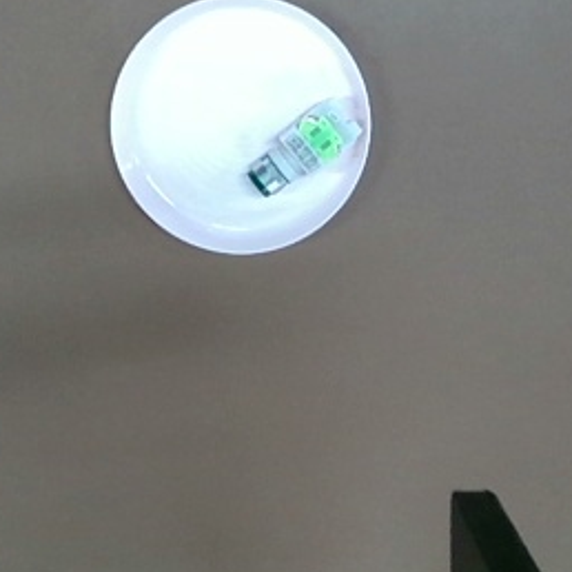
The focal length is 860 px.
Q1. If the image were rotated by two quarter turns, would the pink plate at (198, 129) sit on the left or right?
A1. right

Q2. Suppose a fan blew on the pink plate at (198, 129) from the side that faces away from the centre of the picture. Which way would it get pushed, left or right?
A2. right

